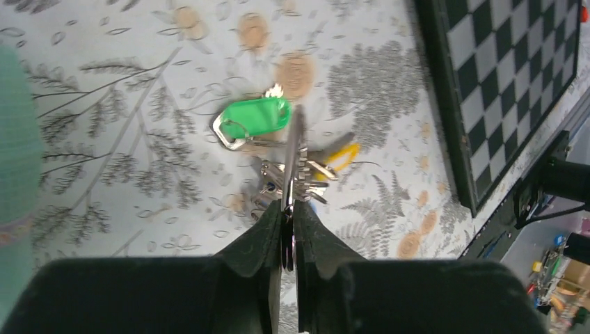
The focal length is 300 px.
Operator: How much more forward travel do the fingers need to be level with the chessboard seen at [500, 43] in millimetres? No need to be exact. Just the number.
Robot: 214
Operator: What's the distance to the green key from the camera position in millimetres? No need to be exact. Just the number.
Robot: 186
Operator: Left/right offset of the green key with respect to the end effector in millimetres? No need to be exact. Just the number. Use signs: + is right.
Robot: -24
